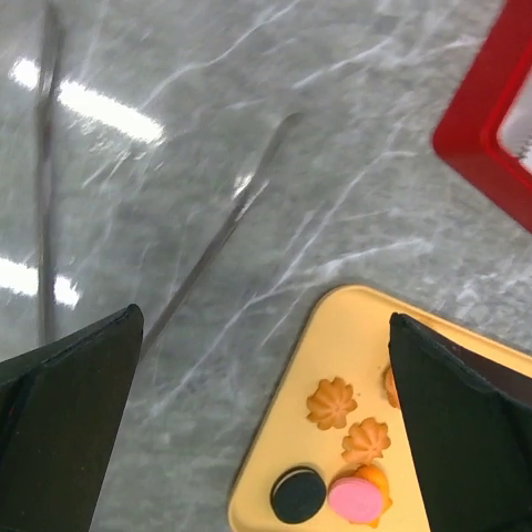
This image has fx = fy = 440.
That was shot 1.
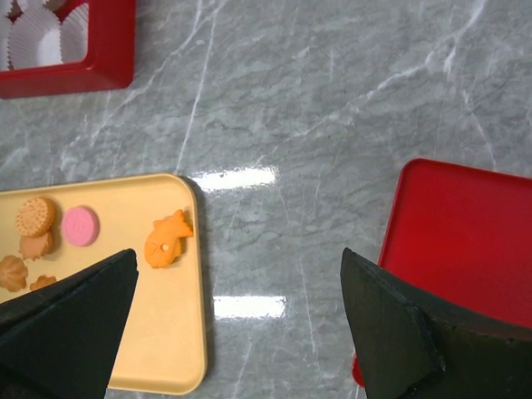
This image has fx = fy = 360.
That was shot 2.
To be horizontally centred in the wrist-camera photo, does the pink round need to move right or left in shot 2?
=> right
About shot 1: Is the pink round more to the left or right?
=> right
